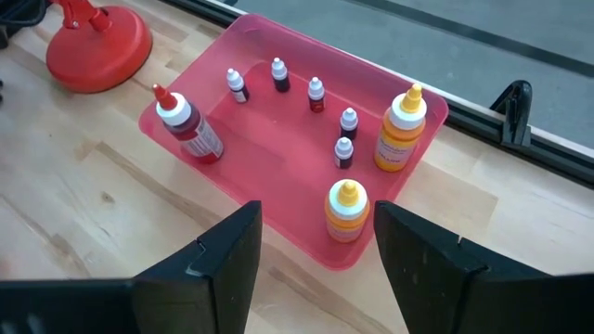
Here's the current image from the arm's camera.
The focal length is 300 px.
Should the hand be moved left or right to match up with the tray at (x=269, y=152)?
That's left.
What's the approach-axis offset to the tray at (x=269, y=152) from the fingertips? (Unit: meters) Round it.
It's 0.24 m.
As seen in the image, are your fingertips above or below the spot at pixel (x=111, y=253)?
In the image, the fingertips are above the spot at pixel (x=111, y=253).
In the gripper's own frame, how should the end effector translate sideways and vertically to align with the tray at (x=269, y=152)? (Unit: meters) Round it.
Move the gripper 0.04 m to the left and 0.05 m down.
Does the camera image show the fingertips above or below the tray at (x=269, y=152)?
The fingertips appear below the tray at (x=269, y=152) in the camera image.
